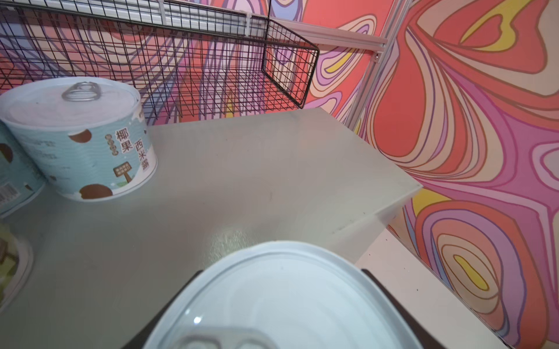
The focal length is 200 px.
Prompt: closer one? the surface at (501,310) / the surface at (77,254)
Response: The surface at (77,254)

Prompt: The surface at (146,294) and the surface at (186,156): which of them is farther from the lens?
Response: The surface at (186,156)

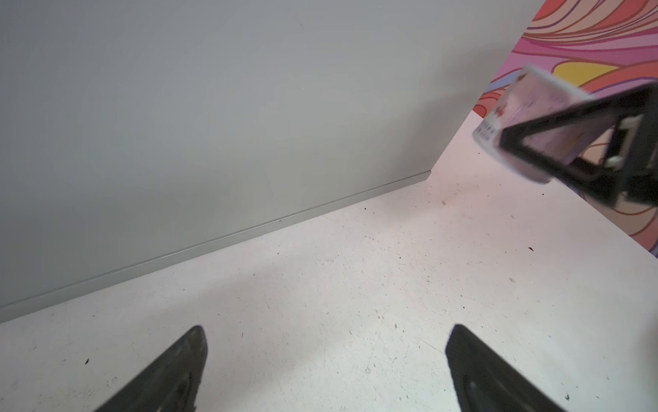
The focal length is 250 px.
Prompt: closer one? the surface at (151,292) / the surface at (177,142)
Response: The surface at (177,142)

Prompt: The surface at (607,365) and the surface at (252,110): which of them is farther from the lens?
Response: The surface at (607,365)

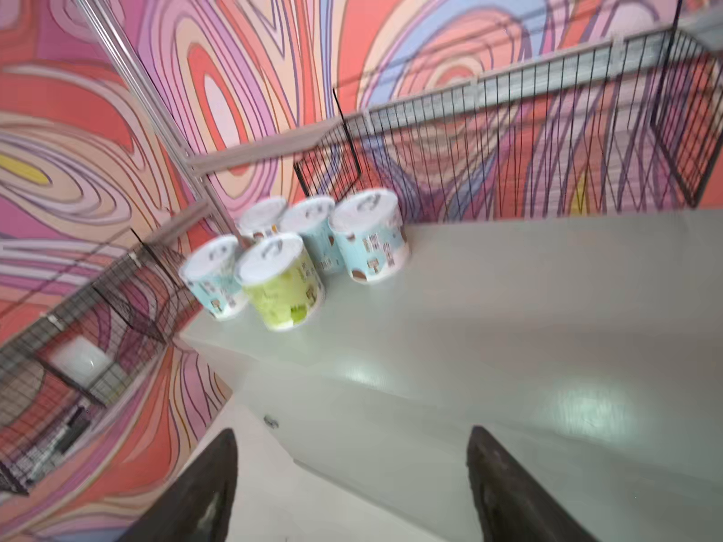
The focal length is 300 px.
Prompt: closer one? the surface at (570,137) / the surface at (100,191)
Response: The surface at (570,137)

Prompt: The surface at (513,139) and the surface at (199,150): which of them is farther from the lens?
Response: The surface at (199,150)

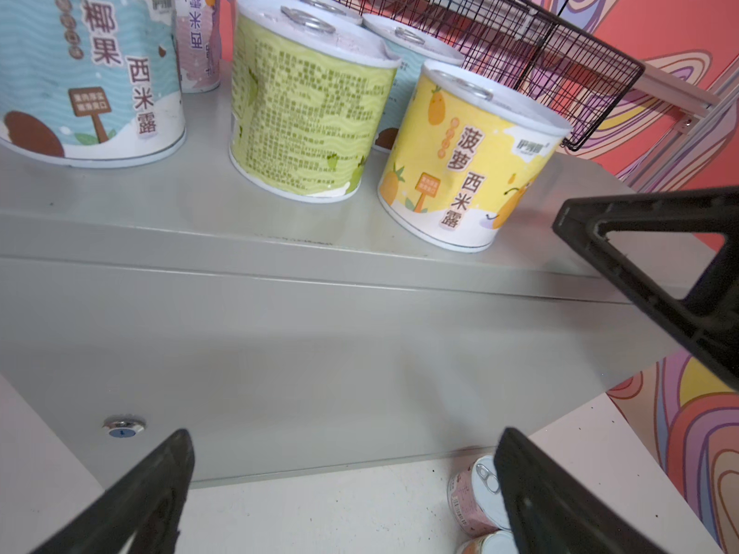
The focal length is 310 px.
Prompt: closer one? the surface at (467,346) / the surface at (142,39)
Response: The surface at (142,39)

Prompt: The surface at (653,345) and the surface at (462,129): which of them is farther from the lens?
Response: The surface at (653,345)

